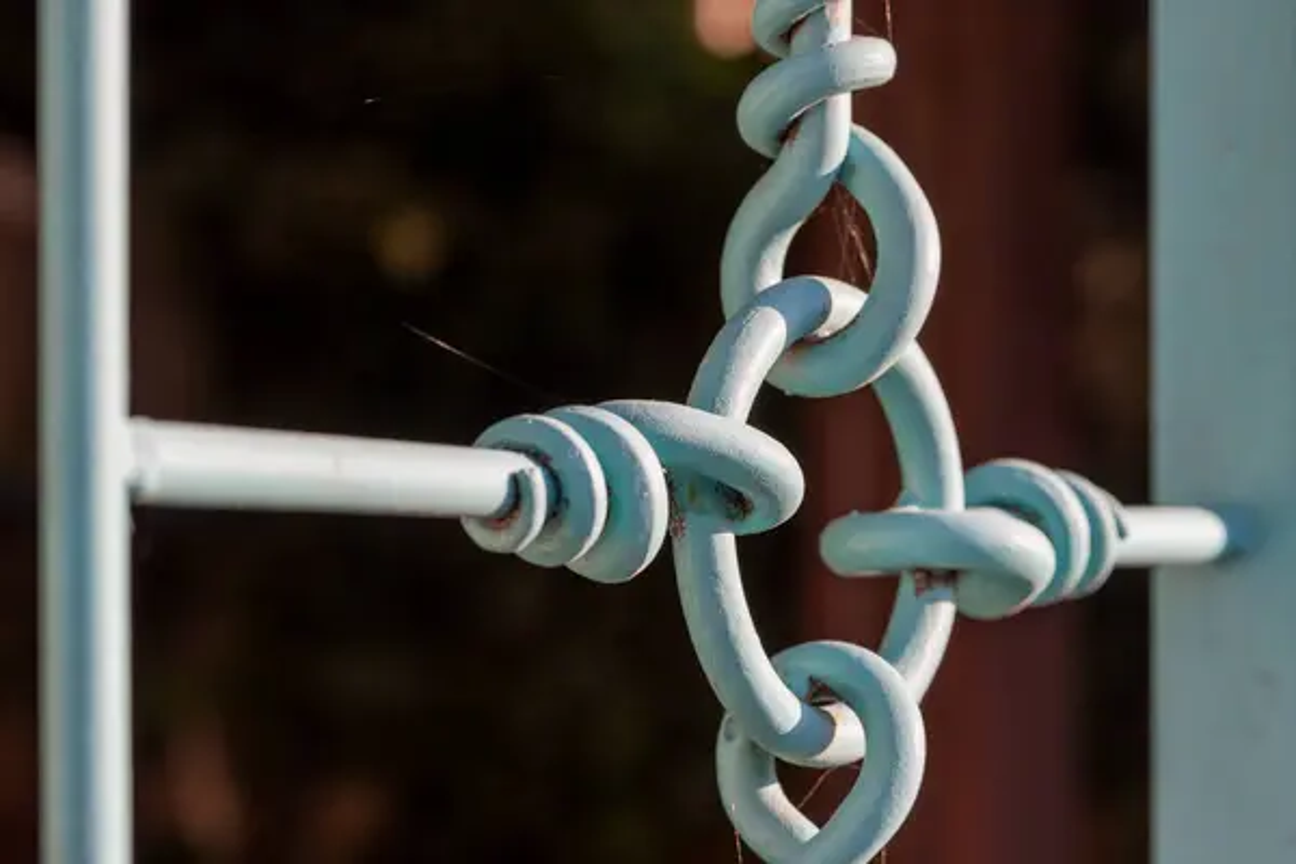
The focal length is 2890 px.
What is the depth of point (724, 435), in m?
0.417
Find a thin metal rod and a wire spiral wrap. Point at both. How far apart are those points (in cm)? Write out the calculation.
Thin metal rod: pixel (316, 471), depth ≈ 35.6 cm
Wire spiral wrap: pixel (627, 482), depth ≈ 39.9 cm
Gap across the image ≈ 3.8 cm
Depth gap = 39.9 - 35.6 = 4.3 cm
Distance = √(gap across the image² + depth gap²) = √(3.8² + 4.3²) = 5.7 cm
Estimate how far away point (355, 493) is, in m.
0.363
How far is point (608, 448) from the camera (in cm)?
40.0
